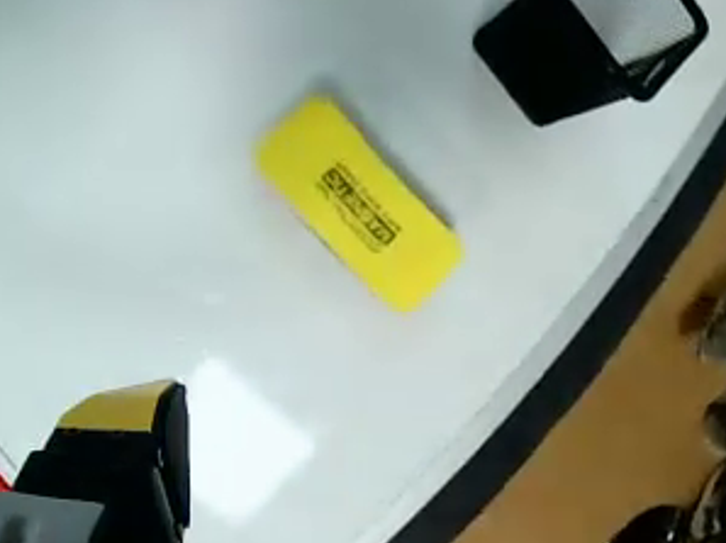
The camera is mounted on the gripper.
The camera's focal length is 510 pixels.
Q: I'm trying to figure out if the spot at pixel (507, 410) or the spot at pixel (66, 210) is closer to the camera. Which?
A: The spot at pixel (66, 210).
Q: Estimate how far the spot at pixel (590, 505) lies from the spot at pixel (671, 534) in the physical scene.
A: Around 14.1in.
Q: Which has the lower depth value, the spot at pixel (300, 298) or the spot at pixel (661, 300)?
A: The spot at pixel (300, 298).
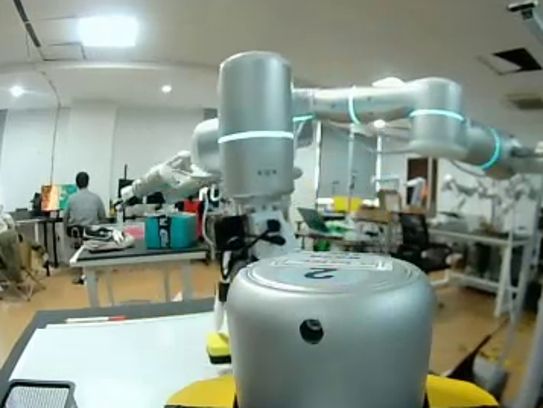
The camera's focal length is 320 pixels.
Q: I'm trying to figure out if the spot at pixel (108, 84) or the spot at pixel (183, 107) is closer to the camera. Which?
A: The spot at pixel (108, 84).
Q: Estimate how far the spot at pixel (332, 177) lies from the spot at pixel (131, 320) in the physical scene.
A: Around 185.5in.
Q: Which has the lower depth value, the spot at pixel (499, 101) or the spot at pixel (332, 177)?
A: The spot at pixel (499, 101).
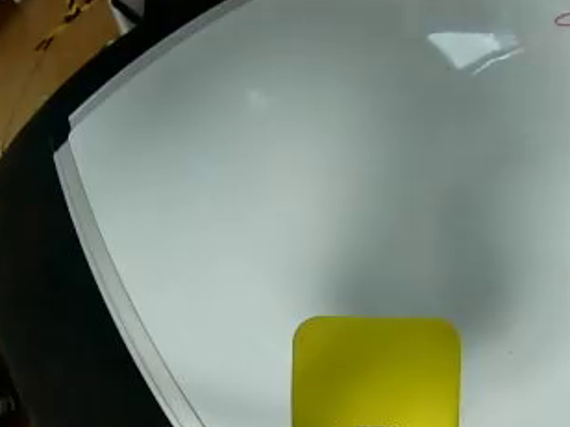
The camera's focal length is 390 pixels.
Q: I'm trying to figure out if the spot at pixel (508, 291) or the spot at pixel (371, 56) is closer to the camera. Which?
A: The spot at pixel (508, 291).
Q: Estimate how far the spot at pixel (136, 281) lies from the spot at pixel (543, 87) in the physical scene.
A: Around 11.0in.
